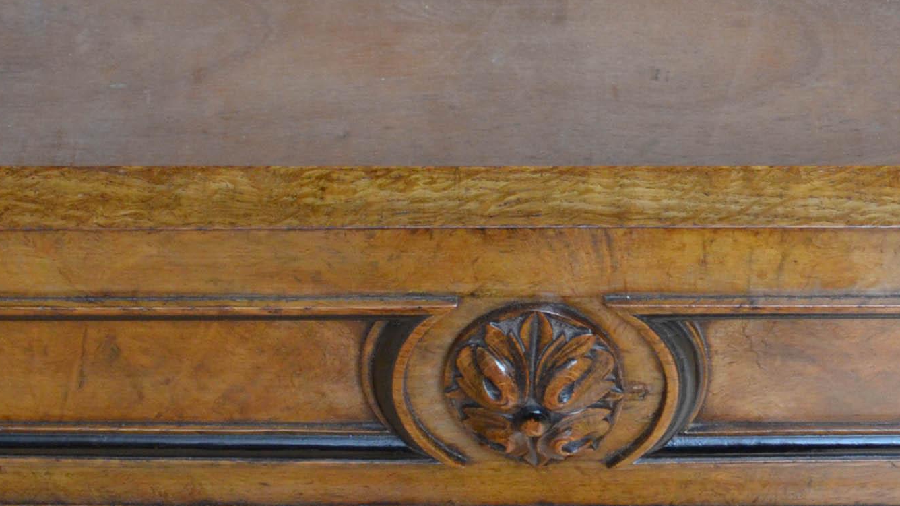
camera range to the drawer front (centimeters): 85.8
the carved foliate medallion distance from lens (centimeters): 86.1
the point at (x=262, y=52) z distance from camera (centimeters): 105.3
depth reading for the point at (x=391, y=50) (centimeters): 105.2
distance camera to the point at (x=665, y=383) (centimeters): 86.8
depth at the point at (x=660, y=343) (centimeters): 85.5
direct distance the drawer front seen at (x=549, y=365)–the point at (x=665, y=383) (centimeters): 4.0
